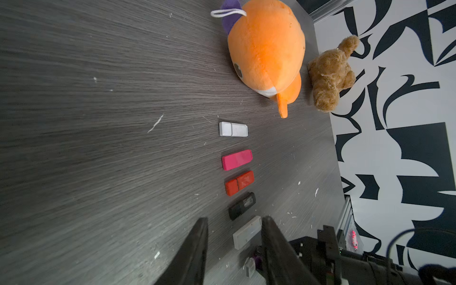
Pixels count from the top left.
Does the direction the gripper faces take it within 29 mm of the pink drive? Return a boolean.
Answer: False
What's the remaining forward stroke to the pink drive, in millimeters? Just the number.
Answer: 127
